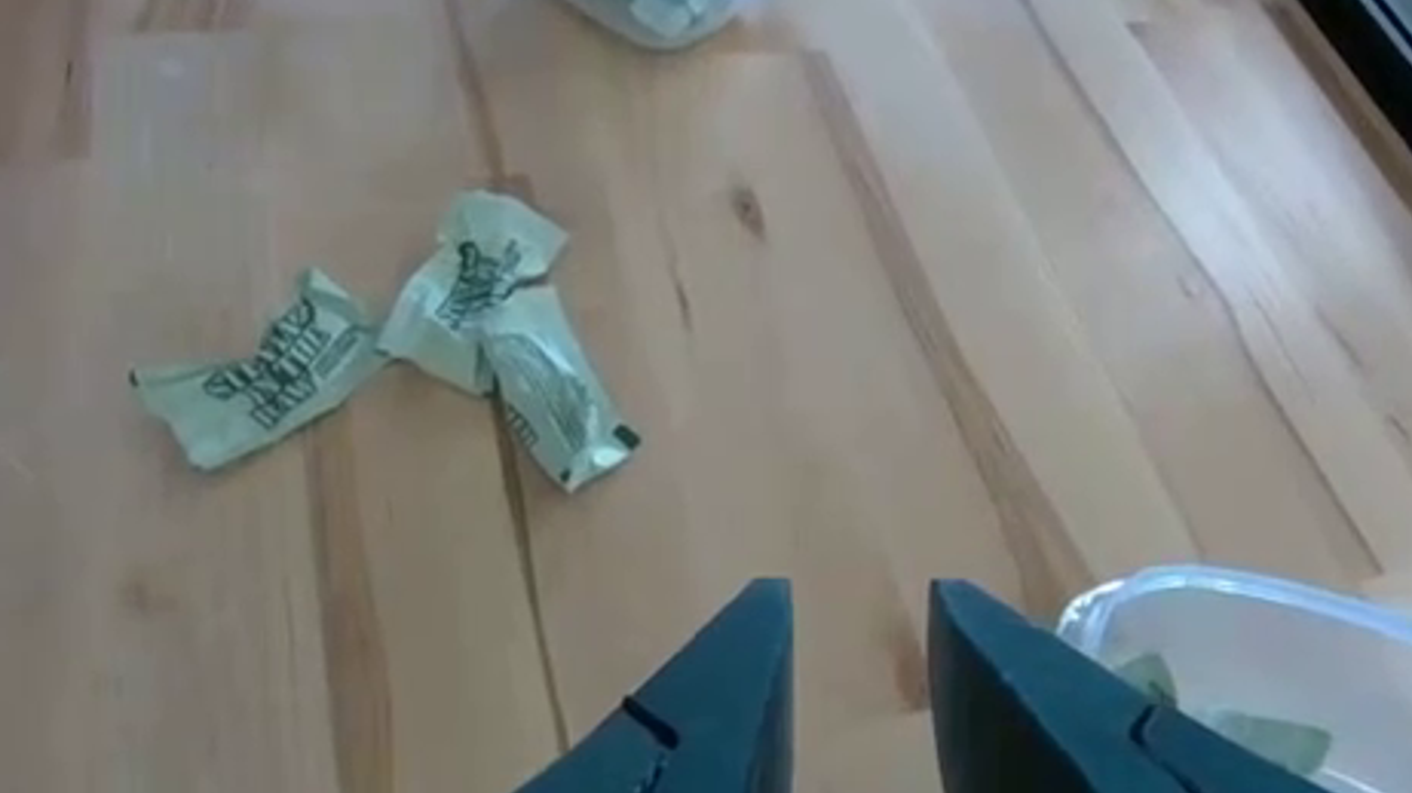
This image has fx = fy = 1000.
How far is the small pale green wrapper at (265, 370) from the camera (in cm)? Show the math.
True size ≈ 5.0 cm
Endpoints: (170, 427), (363, 314)
Size in the image = sqrt((363 - 170)^2 + (427 - 314)^2) = 224 px
Distance from the camera = focal length * true size / size in the image = 1000 * 5.0 / 224 = 22.3 cm
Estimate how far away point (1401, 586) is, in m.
0.281
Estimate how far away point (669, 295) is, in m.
0.277
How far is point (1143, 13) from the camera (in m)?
0.394
